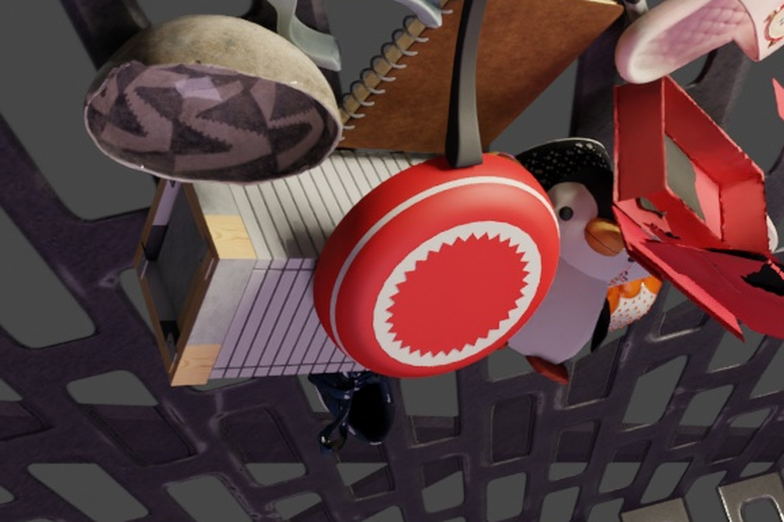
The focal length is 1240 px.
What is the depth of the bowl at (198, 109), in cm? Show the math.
Edge pixels: (84, 99), (336, 99)
Real size ≈ 18.0 cm
Apparent size = 336 - 84 = 252 px
Depth = focal length * real size / apparent size = 1240 * 18.0 / 252 = 88.6 cm
